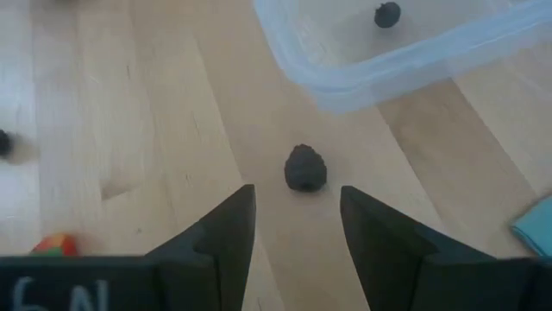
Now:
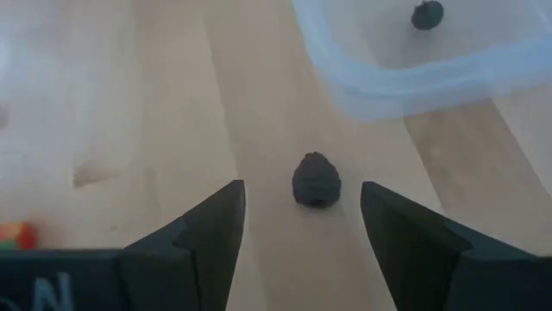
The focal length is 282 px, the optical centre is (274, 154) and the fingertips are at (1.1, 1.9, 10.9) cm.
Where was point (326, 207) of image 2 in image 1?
[315, 190]
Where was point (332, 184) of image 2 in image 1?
[319, 170]
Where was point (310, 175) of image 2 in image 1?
[299, 165]
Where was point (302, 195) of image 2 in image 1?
[293, 182]
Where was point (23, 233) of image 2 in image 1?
[65, 243]
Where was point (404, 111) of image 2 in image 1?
[376, 99]
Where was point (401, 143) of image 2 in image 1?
[376, 128]
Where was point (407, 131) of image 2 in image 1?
[380, 116]
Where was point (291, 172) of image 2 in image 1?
[283, 163]
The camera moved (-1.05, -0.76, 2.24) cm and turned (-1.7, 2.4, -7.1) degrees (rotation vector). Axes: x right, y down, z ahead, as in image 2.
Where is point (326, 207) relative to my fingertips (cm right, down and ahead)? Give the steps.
In image 1: (315, 190)
Lens distortion: small
With the camera's turn undone = (315, 190) rotated by (1.7, -2.4, 7.1) degrees = (299, 185)
Shift in x = 299 − 326 = -27 px
Pixels from centre = 299 − 274 = 25 px
Depth = (focal length × move right − pixels from centre × move ahead) ÷ shift = (282 × (-1.05) − 25 × 2.24) ÷ (-27) = (-296.1 − 56) ÷ (-27) = -352.1 ÷ (-27) = 13.0 cm
Right of the camera = (x − centre x) × depth ÷ focal length = (326 − 274) × 13.0 ÷ 282 = 2.4 cm
Down from the camera = (y − centre y) × depth ÷ focal length = (207 − 154) × 13.0 ÷ 282 = 2.4 cm
Offset = (right, down, depth) − fingertips = (2.4, 2.4, 13.0) − (1.1, 1.9, 10.9) = (1.3, 0.5, 2.1) cm
Between the fingers? no
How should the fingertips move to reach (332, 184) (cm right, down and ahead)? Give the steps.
In image 1: (319, 170)
Lens distortion: small
With the camera's turn undone = (319, 170) rotated by (1.7, -2.4, 7.1) degrees = (305, 166)
Shift in x = 305 − 332 = -27 px
Pixels from centre = 305 − 274 = 31 px
Depth = (focal length × move right − pixels from centre × move ahead) ÷ shift = (282 × (-1.05) − 31 × 2.24) ÷ (-27) = (-296.1 − 69.44) ÷ (-27) = -365.54 ÷ (-27) = 13.5 cm
Right of the camera = (x − centre x) × depth ÷ focal length = (332 − 274) × 13.5 ÷ 282 = 2.8 cm
Down from the camera = (y − centre y) × depth ÷ focal length = (184 − 154) × 13.5 ÷ 282 = 1.4 cm
Offset = (right, down, depth) − fingertips = (2.8, 1.4, 13.5) − (1.1, 1.9, 10.9) = (1.7, -0.5, 2.6) cm
Between the fingers? no
